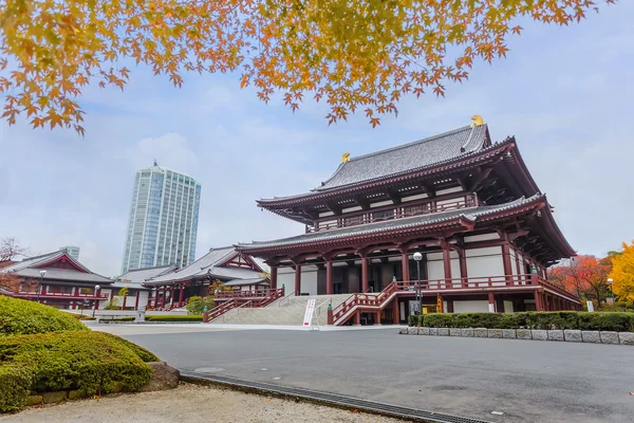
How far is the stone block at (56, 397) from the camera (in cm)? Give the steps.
Edges: (42, 398), (67, 396)
Real size ≈ 27.0 cm
Size in the image = sqrt((67 - 42)^2 + (398 - 396)^2) = 25 px
Focal length ≈ 370 px
Depth = focal length * real size / size in the image = 370 * 27.0 / 25 = 399.6 cm
